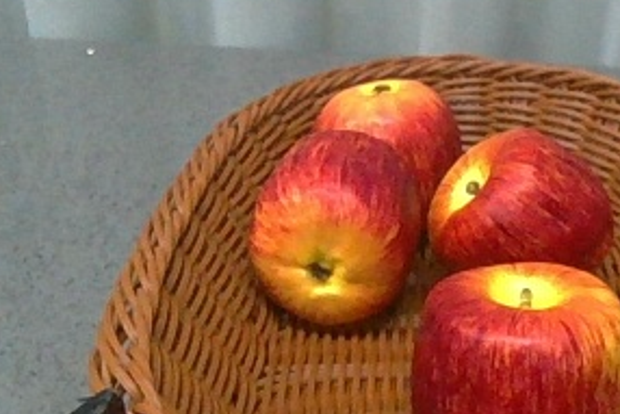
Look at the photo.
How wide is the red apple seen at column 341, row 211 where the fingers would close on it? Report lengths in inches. I'd estimate 2.4 in.
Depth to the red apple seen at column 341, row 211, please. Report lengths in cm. Somewhere near 30.8 cm.
